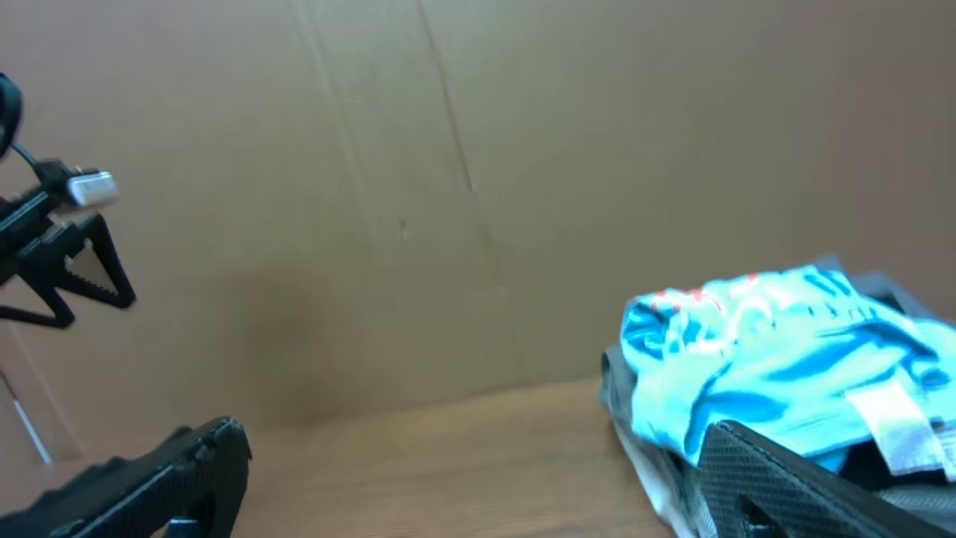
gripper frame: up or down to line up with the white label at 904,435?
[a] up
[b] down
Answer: b
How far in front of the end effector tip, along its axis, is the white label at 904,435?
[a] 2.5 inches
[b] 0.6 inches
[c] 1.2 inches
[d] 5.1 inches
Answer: d
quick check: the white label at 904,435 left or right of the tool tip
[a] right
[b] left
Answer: a
